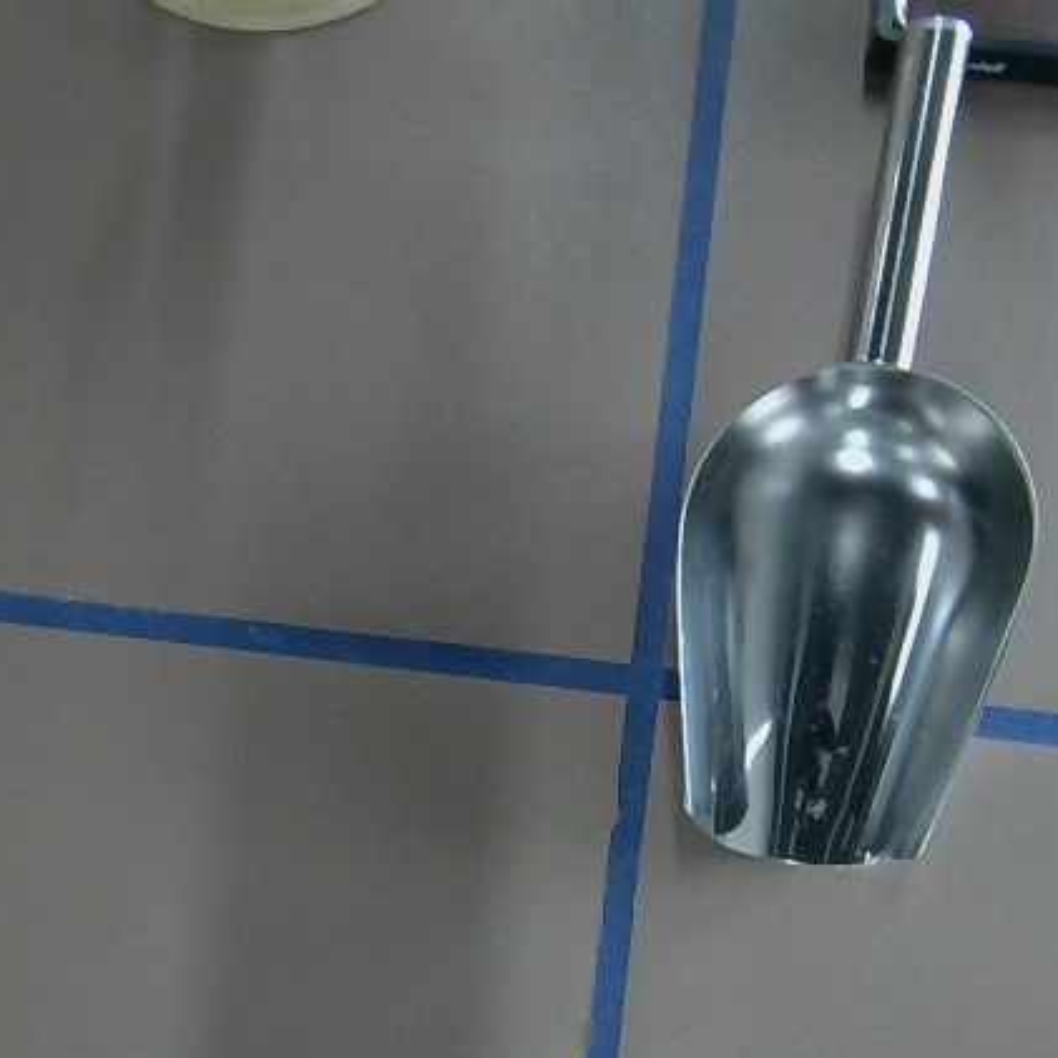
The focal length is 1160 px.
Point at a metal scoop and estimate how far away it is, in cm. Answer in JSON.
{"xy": [858, 513], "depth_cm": 32.4}
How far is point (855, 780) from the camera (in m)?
0.334
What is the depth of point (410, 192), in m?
0.381
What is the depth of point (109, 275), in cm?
38.7
